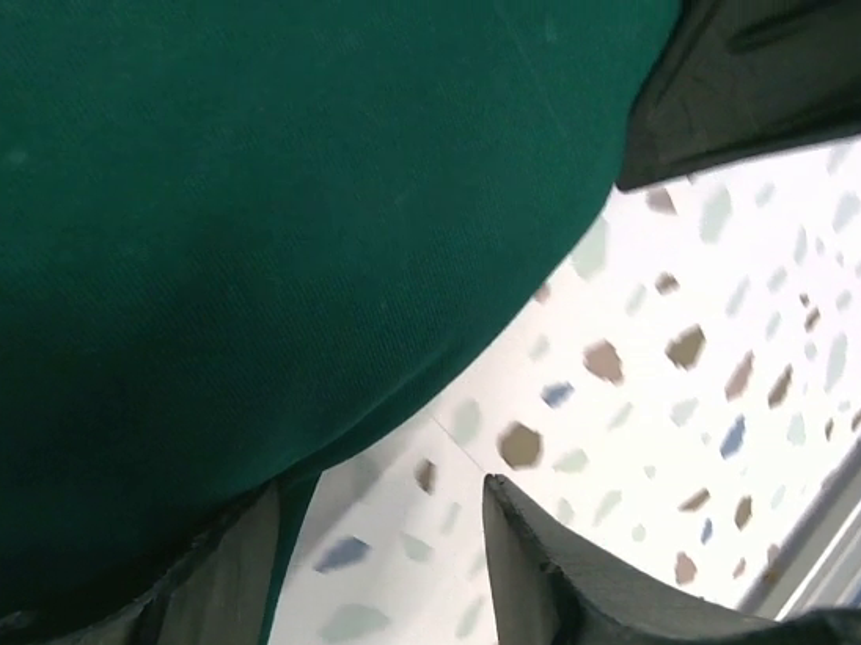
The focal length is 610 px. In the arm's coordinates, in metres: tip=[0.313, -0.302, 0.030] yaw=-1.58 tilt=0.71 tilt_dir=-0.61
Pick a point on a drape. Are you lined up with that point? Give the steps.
Drape: at (217, 236)
Spot straight below the gripper: (350, 453)
Offset right in the image ~ -0.037 m
Offset up in the image ~ 0.060 m
Image right, in the arm's axes = (cos(yaw), sin(yaw)) = (cos(-1.58), sin(-1.58)) = (-0.009, -1.000)
Image up, in the arm's axes = (-sin(yaw), cos(yaw)) = (1.000, -0.009)
Move = offset right * image right + offset up * image up = -0.037 * (-0.009, -1.000) + 0.060 * (1.000, -0.009) = (0.060, 0.036) m
New position = tip + move = (0.313, -0.302) + (0.060, 0.036) = (0.373, -0.266) m
Distance to move = sqrt(0.060**2 + 0.036**2) = 0.070 m
Lined up (within 0.02 m)? 0.070 >= 0.02, so no
